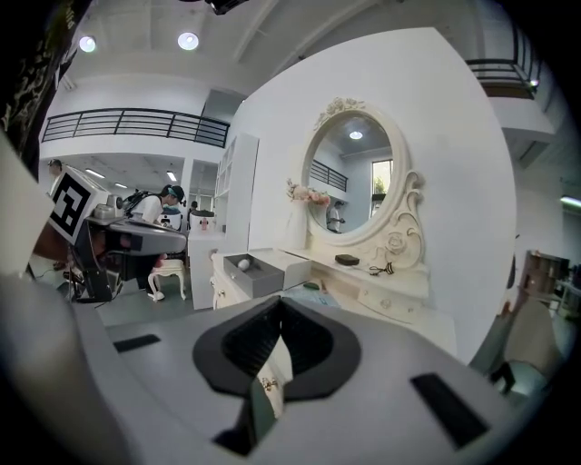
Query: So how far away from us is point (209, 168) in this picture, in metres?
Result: 3.301 m.
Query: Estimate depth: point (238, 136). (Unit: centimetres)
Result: 122.3 cm.
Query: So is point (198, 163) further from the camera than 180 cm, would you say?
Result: Yes.
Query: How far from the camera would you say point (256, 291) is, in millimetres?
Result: 347 mm.
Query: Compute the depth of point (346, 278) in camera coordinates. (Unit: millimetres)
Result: 456 mm.
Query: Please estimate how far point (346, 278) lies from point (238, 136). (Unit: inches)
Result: 61.5 in.
